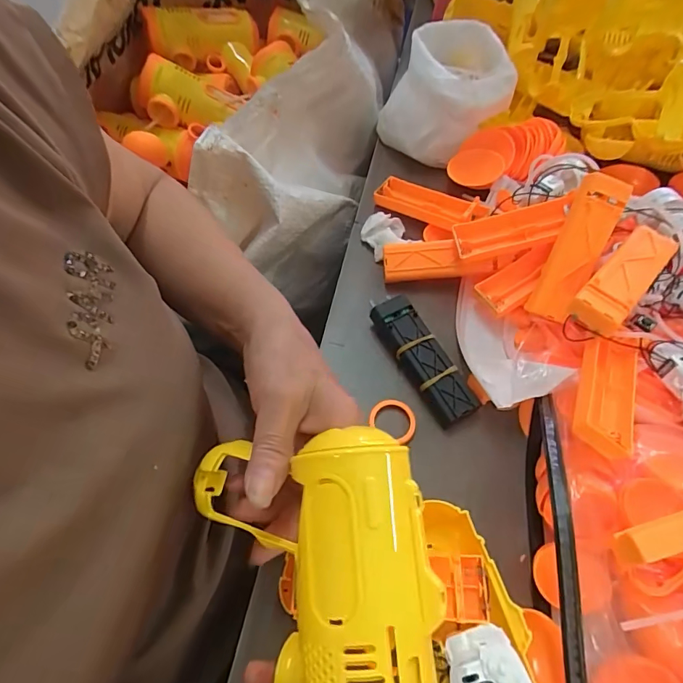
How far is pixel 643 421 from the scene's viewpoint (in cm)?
28.2

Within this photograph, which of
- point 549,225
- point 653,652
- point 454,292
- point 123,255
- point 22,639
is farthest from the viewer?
point 454,292

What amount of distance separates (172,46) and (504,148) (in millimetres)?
425

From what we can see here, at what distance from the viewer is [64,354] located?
16.9cm

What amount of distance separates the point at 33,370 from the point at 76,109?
0.16m

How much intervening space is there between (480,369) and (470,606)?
0.16 meters

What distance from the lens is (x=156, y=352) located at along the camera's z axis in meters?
0.21

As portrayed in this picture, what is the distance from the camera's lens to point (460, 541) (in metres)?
0.26

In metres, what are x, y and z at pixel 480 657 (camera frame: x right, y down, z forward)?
(0.073, 0.166, 0.224)

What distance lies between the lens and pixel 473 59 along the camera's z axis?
447 millimetres

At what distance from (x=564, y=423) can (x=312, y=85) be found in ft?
1.19

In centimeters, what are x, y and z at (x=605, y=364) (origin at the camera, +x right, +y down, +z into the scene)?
(17.9, 1.6, 28.8)

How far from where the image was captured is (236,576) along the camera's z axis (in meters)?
0.30

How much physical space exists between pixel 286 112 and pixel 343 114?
0.07m

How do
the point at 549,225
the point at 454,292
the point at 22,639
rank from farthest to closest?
the point at 454,292
the point at 549,225
the point at 22,639

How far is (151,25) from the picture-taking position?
0.52 metres

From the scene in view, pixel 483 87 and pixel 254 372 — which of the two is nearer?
pixel 254 372

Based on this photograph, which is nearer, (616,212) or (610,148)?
(616,212)

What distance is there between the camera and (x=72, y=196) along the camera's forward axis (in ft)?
0.63

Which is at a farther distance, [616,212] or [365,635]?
[616,212]

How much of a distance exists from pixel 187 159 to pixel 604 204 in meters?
0.45

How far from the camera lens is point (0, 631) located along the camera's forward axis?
0.472ft

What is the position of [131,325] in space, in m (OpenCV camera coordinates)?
(-0.099, -0.007, 0.200)
